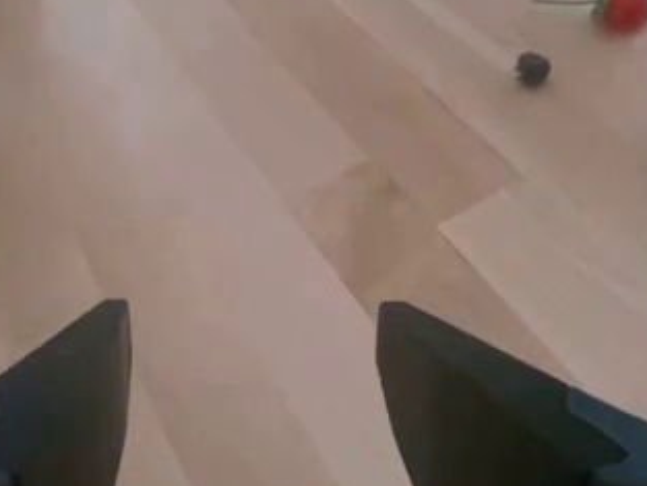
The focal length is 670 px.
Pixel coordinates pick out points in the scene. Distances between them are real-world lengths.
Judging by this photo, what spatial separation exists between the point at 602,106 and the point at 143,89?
0.759ft

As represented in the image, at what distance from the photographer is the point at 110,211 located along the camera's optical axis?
319mm

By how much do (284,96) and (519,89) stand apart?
0.377ft

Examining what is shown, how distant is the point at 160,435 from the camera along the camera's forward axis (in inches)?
10.03

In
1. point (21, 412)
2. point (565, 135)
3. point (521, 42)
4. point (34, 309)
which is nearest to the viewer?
point (21, 412)

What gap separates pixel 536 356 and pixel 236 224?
0.135 meters

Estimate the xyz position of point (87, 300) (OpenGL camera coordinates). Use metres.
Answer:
(-0.106, -0.026, -0.291)

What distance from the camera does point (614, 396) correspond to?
25.6cm

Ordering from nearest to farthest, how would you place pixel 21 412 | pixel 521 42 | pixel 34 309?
pixel 21 412 < pixel 34 309 < pixel 521 42

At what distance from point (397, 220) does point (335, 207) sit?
0.092 ft

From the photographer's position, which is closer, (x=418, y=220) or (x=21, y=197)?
(x=418, y=220)

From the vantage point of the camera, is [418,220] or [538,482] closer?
[538,482]

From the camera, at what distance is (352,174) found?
32.0 cm

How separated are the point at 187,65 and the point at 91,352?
321 mm

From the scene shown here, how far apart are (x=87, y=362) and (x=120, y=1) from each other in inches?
15.55

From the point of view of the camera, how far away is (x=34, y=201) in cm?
32.6

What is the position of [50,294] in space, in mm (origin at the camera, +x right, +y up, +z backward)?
(-125, -24, -294)

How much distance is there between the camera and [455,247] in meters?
0.295

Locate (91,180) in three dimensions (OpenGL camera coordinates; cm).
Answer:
(-11.9, 3.2, -33.1)

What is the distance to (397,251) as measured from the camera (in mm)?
295

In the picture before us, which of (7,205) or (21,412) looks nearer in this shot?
(21,412)

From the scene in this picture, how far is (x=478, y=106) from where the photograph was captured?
1.111 ft

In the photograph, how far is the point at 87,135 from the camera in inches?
13.79
